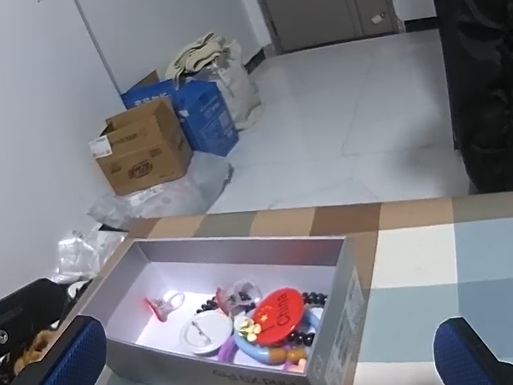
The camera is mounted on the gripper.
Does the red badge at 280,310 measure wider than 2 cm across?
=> Yes
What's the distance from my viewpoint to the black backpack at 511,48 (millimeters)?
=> 336
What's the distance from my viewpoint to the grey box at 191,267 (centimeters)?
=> 31.0
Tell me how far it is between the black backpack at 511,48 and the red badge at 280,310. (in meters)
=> 0.351
